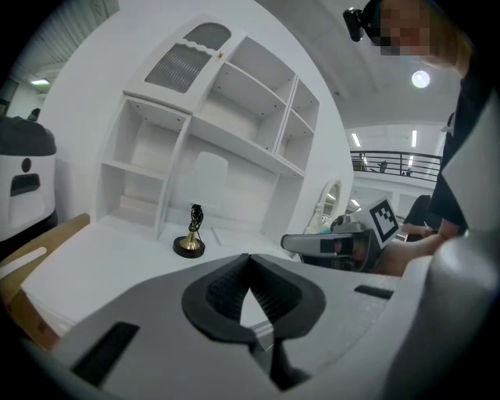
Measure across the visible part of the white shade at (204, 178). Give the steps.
Physical size ~ 12.4 cm
Endpoints: (188, 175), (224, 183)
Size in pixels = sqrt((224 - 188)**2 + (183 - 175)**2) = 37 px
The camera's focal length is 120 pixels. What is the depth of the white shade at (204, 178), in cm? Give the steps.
Distance from the camera = focal length * physical size / size in pixels = 120 * 12.4 / 37 = 40.2 cm
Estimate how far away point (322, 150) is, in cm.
116.0
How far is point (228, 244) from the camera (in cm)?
58.8
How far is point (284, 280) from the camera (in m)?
0.064
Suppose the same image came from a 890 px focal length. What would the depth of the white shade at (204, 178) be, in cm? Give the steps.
Distance from the camera = focal length * physical size / size in pixels = 890 * 12.4 / 37 = 298.3 cm
